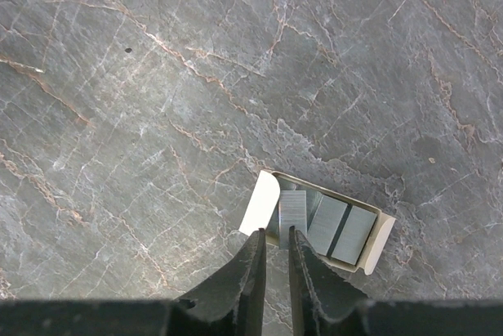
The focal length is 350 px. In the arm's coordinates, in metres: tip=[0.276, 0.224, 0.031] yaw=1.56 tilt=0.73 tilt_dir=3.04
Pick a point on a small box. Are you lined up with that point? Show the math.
Small box: pixel (266, 190)
Spot straight below the gripper: (275, 232)
Error right in the picture ≈ -0.004 m
Error up in the picture ≈ 0.019 m
Picture right, in the arm's axes = (cos(yaw), sin(yaw)) = (cos(1.56), sin(1.56)) = (0.011, 1.000)
Picture up, in the arm's axes = (-sin(yaw), cos(yaw)) = (-1.000, 0.011)
Move = error right · picture right + error up · picture up = -0.004 · (0.011, 1.000) + 0.019 · (-1.000, 0.011) = (-0.019, -0.004) m
New position = tip + move = (0.276, 0.224) + (-0.019, -0.004) = (0.257, 0.220) m
Length of the move = √((-0.019)² + (-0.004)²) = 0.019 m
Lined up (within 0.02 m)? 0.019 < 0.02, so yes
